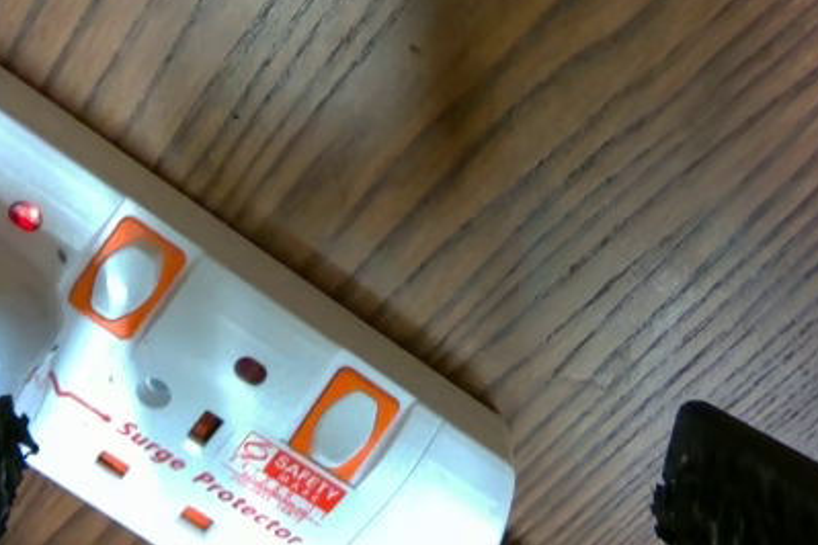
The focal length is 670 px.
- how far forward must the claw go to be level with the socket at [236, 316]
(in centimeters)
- ~4.2cm
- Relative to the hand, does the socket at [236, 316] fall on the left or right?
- Left
